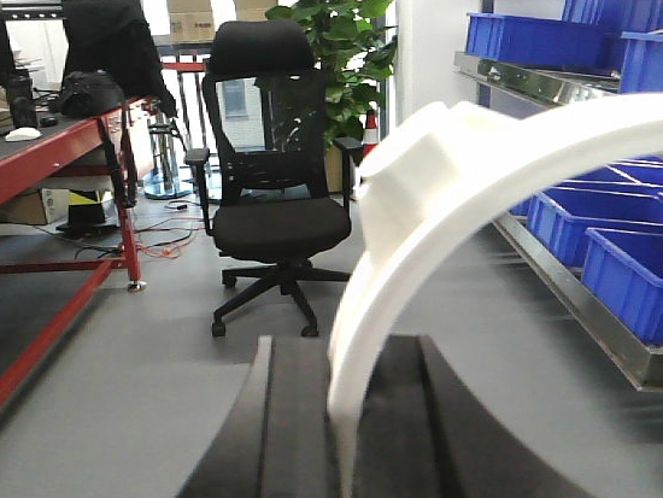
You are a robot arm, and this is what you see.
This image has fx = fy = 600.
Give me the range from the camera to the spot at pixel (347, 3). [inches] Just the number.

126.8

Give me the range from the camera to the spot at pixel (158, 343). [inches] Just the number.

85.9

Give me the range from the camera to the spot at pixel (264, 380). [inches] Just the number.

3.7

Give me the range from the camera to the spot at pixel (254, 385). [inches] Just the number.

3.7

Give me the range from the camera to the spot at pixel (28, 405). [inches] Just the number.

74.8

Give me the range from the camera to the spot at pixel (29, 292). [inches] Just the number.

103.1

